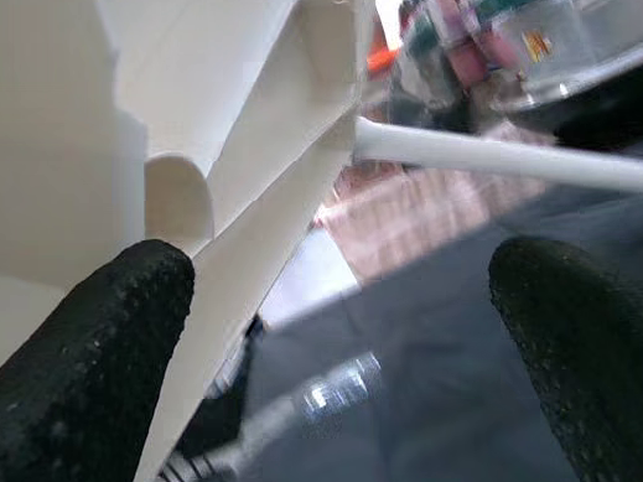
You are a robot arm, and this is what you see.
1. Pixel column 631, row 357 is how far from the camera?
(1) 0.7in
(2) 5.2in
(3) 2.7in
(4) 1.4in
(3)
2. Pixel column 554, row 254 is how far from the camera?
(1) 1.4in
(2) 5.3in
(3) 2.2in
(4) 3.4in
(4)
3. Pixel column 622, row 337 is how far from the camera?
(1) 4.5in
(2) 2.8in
(2)
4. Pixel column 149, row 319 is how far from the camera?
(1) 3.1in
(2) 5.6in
(1)
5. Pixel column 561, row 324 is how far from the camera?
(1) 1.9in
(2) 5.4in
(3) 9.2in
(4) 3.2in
(4)
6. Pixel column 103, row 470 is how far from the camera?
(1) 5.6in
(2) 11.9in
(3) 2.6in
(3)
